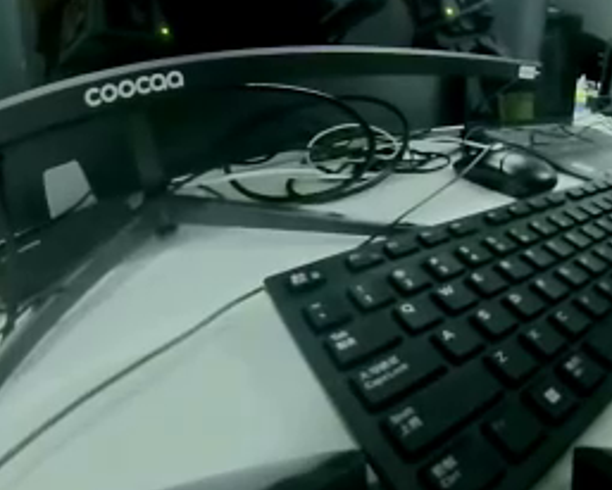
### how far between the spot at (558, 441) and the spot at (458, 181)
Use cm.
About 28.9cm

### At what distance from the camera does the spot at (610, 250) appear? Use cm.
About 14.8cm

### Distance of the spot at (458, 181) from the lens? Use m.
About 0.329m

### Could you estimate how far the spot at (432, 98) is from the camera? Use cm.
About 46.4cm

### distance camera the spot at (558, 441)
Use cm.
About 7.9cm

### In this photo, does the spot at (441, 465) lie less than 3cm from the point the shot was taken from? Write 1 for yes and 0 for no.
0

